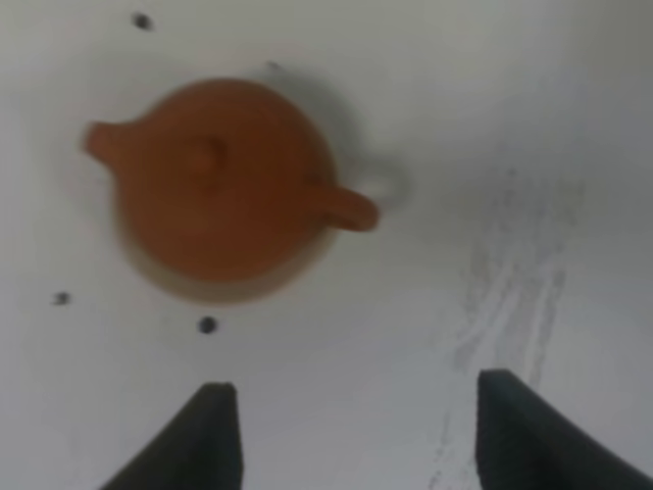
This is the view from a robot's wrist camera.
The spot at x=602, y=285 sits 30.3 cm from the camera.
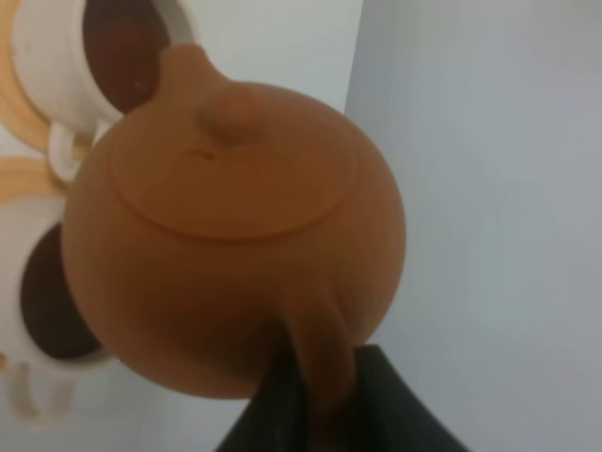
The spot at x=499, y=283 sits 35.2 cm from the camera.
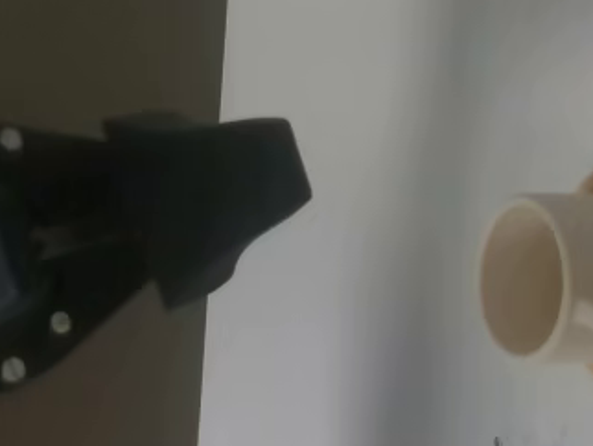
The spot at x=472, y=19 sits 46.9 cm from the camera.
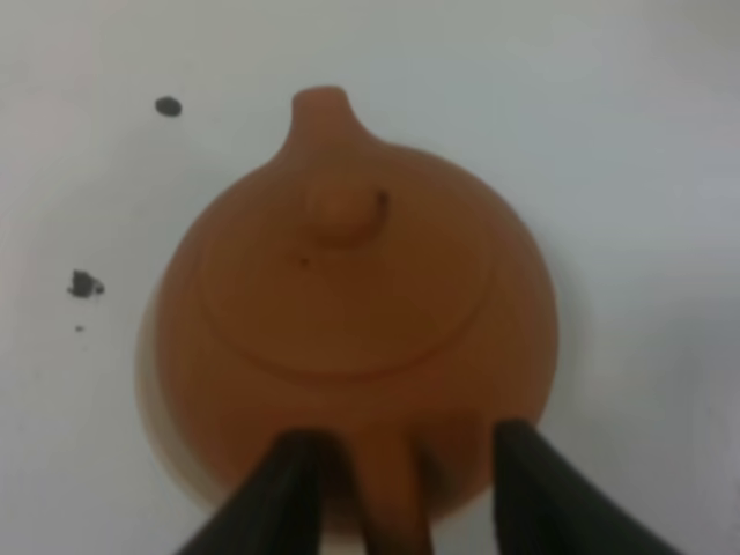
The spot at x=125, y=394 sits 19.3 cm from the camera.
